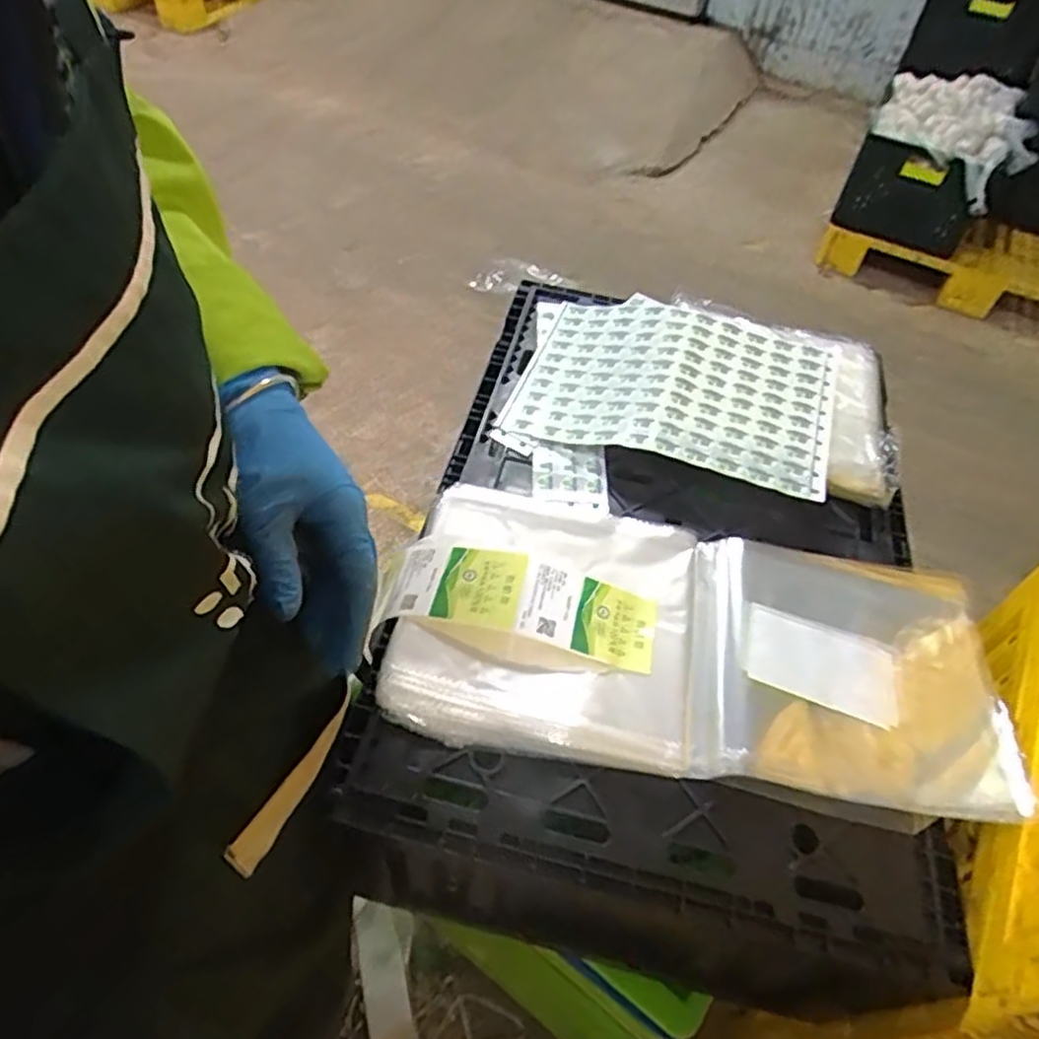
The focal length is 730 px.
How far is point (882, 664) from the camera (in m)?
0.51
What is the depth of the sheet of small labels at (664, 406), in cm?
68.7
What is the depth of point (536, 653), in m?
0.51
